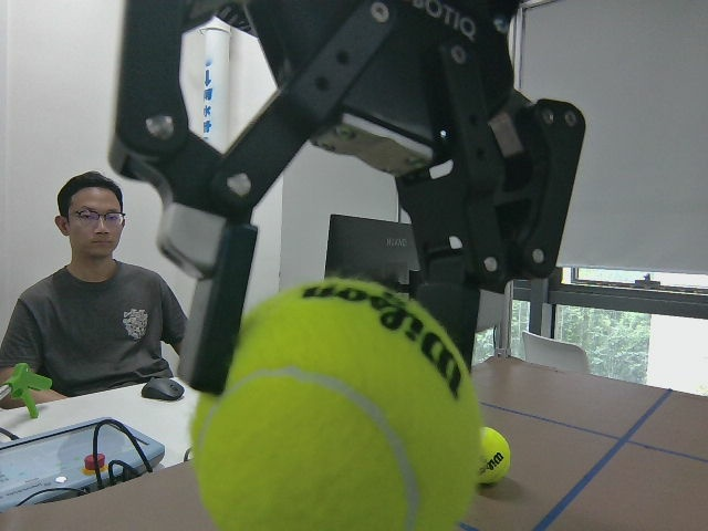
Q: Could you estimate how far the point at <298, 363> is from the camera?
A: 10.1 cm from the camera.
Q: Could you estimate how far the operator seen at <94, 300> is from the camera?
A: 158.5 cm from the camera.
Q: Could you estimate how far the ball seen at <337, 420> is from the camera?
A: 9.7 cm from the camera.
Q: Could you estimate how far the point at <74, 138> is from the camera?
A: 216.7 cm from the camera.
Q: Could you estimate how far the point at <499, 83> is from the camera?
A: 15.7 cm from the camera.
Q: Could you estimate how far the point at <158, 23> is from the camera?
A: 10.6 cm from the camera.
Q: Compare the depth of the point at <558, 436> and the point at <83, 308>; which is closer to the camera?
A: Pretty sure it's the point at <558, 436>.
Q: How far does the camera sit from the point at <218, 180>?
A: I'd say 11.0 cm.
